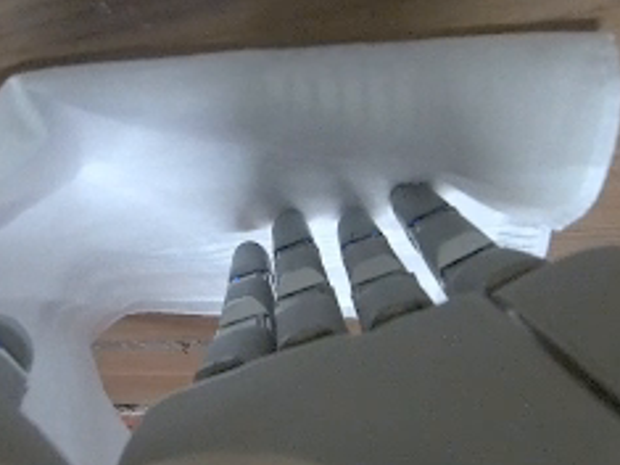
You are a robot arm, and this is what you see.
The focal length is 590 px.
Question: So how far away from us is the spot at pixel <93, 294> in this picture?
Answer: It's about 207 millimetres away.

Question: Of the spot at pixel <91, 180> and the spot at pixel <439, 48>, is the latter farther from the camera? Write 1 for yes and 0 for no.
Answer: 0

Question: Does the spot at pixel <460, 70> lie beyond 200 millimetres of the camera? Write 1 for yes and 0 for no.
Answer: 0

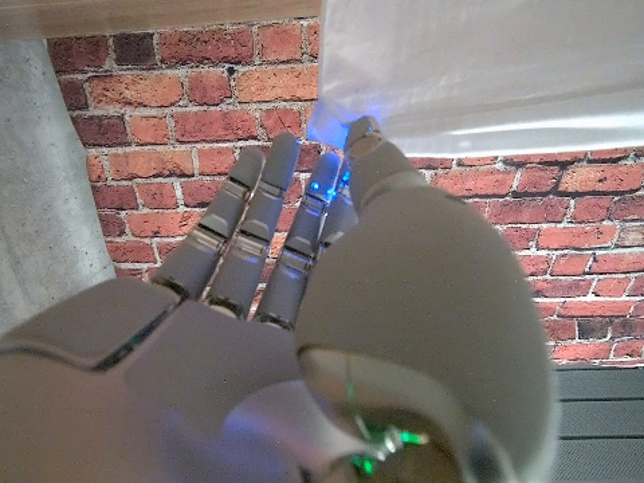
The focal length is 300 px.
Question: So how far away from us is the spot at pixel <153, 103> in this picture?
Answer: It's about 617 millimetres away.

Question: Of the spot at pixel <578, 207> and the spot at pixel <232, 161>, is the latter farther from the camera? Write 1 for yes and 0 for no.
Answer: 0

Question: Does the spot at pixel <270, 97> lie beyond 800 millimetres of the camera? Write 1 for yes and 0 for no.
Answer: 0

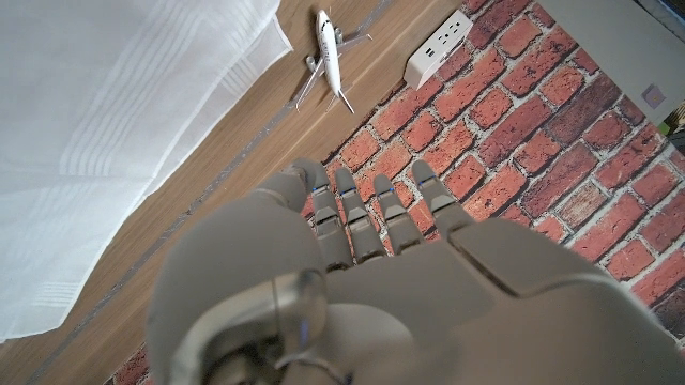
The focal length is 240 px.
Question: So how far away from us is the spot at pixel <594, 63> in this picture?
Answer: It's about 535 millimetres away.

Question: Of the spot at pixel <271, 89> and the spot at pixel <155, 24>, is the latter farther from the camera? Write 1 for yes and 0 for no.
Answer: 0

Question: Does the spot at pixel <79, 55> lie beyond 69 millimetres of the camera? Write 1 for yes and 0 for no.
Answer: 1

